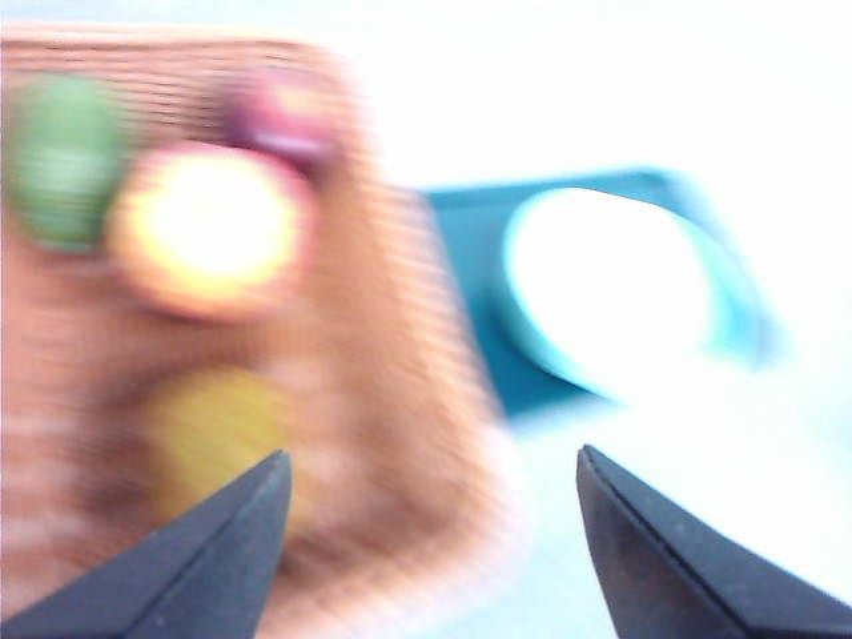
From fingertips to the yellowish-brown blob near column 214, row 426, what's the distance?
The gap between the jaw tips and the yellowish-brown blob near column 214, row 426 is about 13.2 cm.

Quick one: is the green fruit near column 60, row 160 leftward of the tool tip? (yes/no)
Yes.

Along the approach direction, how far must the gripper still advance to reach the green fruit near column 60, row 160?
Looking down the gripper's axis, the fingertips are behind the green fruit near column 60, row 160 by 15.2 cm.

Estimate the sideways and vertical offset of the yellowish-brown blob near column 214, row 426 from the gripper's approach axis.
To line the gripper up with the yellowish-brown blob near column 214, row 426 in its own frame, it should move 8.3 cm left and 4.5 cm down.

